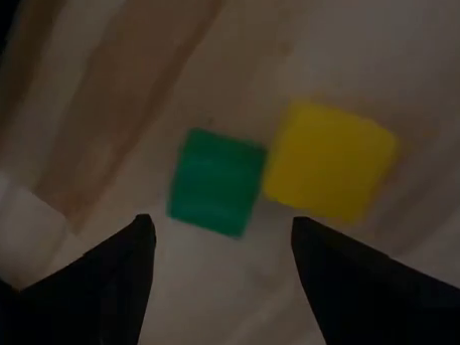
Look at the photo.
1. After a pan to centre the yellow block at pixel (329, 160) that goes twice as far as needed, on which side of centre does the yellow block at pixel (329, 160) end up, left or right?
left
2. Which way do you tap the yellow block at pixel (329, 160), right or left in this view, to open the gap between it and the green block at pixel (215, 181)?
right
